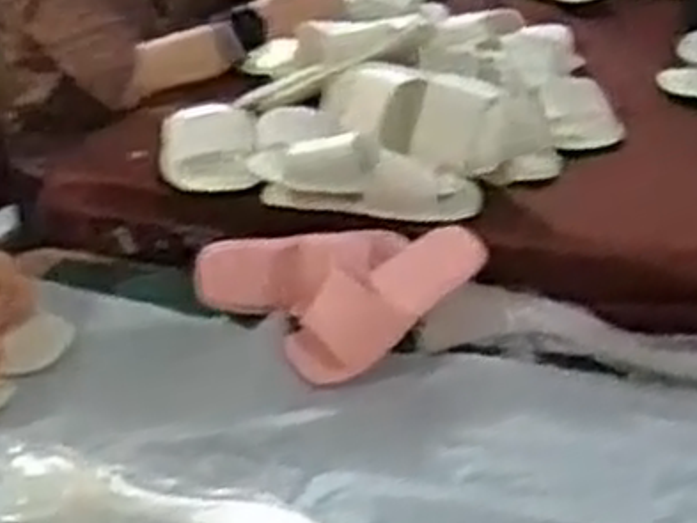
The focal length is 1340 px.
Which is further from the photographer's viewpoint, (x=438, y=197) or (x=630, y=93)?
(x=630, y=93)

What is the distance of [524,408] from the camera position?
1.237m

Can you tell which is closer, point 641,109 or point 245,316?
point 245,316

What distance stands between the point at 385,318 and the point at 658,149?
0.387 meters

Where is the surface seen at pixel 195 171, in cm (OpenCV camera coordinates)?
(-16.0, -9.5, 141.8)

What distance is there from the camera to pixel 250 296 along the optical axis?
1.368 m

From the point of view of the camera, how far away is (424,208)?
4.318 ft

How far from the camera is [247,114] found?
147.2 centimetres

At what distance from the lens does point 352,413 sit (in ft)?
4.150

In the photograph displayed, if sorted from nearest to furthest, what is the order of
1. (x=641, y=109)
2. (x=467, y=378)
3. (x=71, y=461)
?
(x=71, y=461)
(x=467, y=378)
(x=641, y=109)

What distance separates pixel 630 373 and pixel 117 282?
0.551m

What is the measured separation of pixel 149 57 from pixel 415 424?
598 mm

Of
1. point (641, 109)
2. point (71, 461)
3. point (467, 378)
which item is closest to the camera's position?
point (71, 461)

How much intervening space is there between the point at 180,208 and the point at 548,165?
38.6cm

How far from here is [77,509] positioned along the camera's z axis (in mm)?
1112

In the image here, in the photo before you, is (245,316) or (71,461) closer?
(71,461)

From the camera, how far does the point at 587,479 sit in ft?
3.794

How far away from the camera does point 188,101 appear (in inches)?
62.02

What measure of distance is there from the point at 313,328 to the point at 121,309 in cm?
19.0

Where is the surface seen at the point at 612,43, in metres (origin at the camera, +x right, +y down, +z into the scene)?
(0.331, -0.273, 1.683)

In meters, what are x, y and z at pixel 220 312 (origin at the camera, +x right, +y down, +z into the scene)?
(-0.130, 0.053, 1.375)

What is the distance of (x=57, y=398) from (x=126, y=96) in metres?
0.503

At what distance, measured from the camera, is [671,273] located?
48.51 inches
